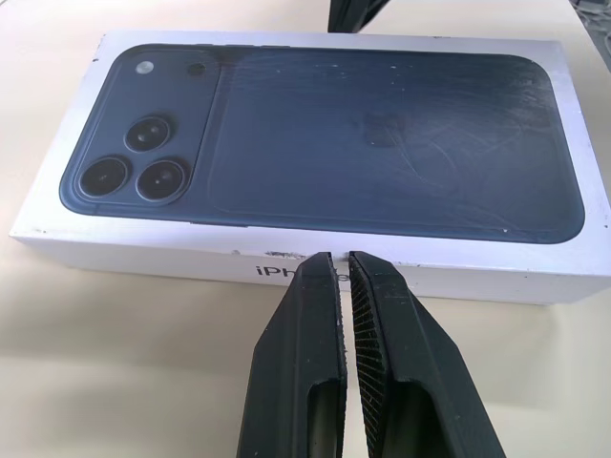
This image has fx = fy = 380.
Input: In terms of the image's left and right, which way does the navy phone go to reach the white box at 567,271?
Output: right
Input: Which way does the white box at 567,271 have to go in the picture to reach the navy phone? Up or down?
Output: up
